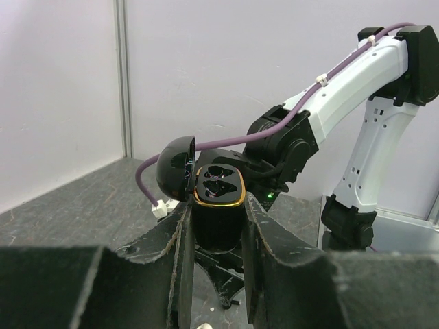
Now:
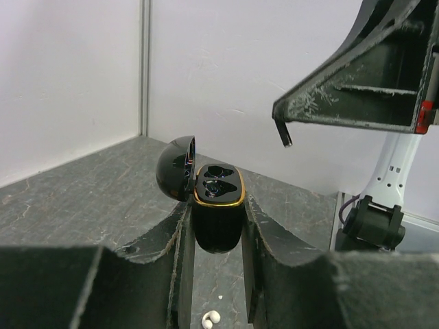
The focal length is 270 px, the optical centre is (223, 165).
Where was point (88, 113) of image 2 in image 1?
[71, 139]
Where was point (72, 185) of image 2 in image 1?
[58, 212]
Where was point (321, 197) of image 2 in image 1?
[306, 202]
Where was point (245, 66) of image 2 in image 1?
[221, 82]
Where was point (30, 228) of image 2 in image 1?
hidden
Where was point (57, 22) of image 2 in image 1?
[35, 55]
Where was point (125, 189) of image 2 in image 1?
[112, 211]
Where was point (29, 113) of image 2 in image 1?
[10, 144]
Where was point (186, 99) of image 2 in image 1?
[167, 118]
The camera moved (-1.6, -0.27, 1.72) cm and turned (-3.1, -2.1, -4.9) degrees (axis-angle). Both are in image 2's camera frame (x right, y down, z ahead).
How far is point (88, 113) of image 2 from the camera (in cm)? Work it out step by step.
In image 1: (71, 139)
Lens distortion: small
Corrected for the turn = (71, 139) rotated by (3.1, 2.1, 4.9) degrees = (86, 112)
Disparity in x = 86 - 88 = -2 px, too small to triangulate
Estimated depth ≈ 79.5 cm
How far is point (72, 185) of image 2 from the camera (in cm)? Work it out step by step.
In image 1: (58, 212)
Lens distortion: small
Corrected for the turn = (58, 212) rotated by (3.1, 2.1, 4.9) degrees = (70, 183)
Disparity in x = 70 - 72 = -2 px, too small to triangulate
Estimated depth ≈ 64.8 cm
